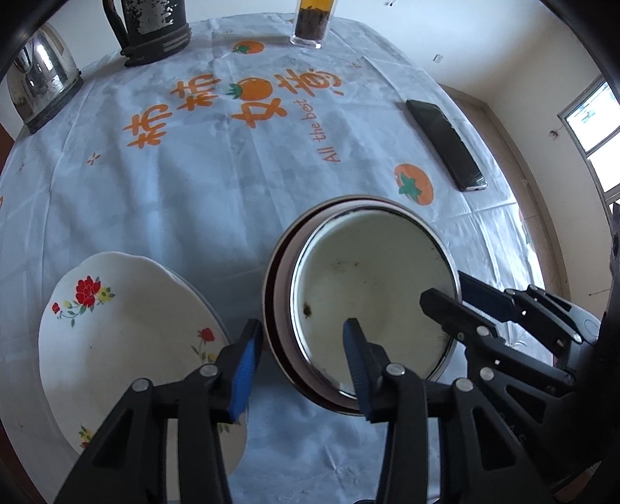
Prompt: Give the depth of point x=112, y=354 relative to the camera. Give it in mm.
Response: about 127 millimetres

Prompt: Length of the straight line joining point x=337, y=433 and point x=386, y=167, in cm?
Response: about 25.5 centimetres

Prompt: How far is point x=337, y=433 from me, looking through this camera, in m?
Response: about 0.154 metres

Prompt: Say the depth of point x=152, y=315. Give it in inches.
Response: about 5.2 inches

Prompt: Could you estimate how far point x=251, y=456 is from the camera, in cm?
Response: about 13.8 centimetres

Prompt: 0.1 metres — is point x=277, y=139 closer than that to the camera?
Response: nope

